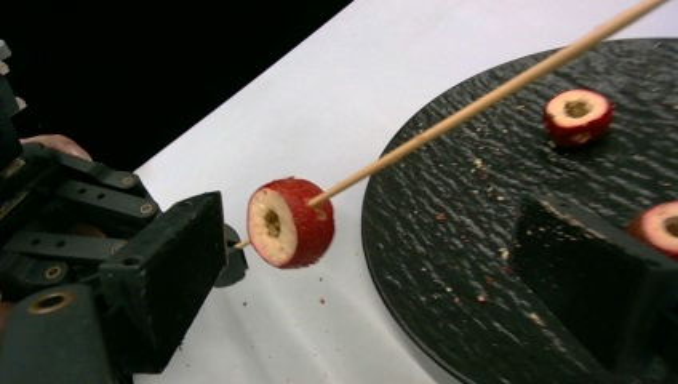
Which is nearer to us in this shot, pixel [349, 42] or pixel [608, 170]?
Pixel [608, 170].
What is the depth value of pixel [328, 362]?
0.178 m.
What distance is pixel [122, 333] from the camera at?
0.063 m.
